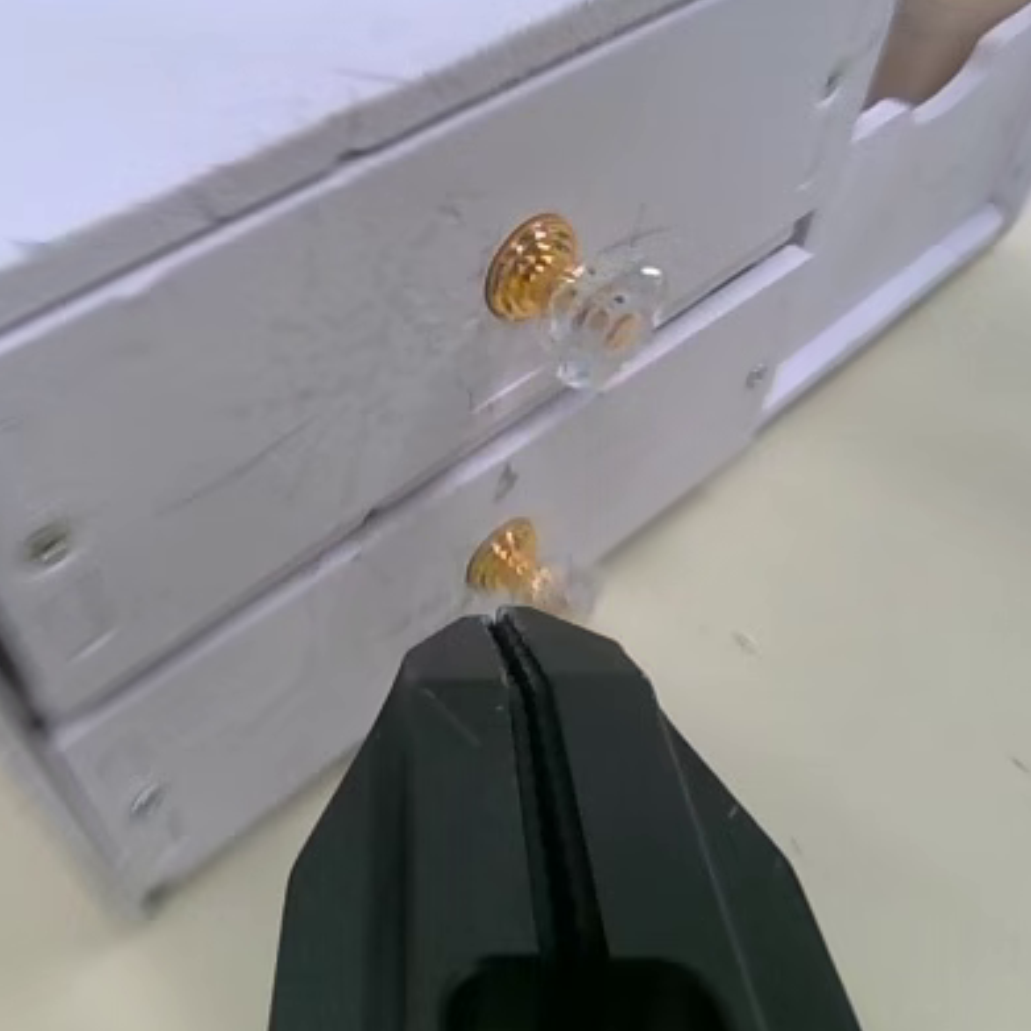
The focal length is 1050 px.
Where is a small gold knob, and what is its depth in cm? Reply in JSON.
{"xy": [536, 257], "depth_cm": 12.3}
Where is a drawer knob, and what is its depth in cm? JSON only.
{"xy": [504, 568], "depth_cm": 16.2}
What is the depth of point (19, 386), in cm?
8.7
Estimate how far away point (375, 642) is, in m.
0.154
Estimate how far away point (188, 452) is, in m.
0.106
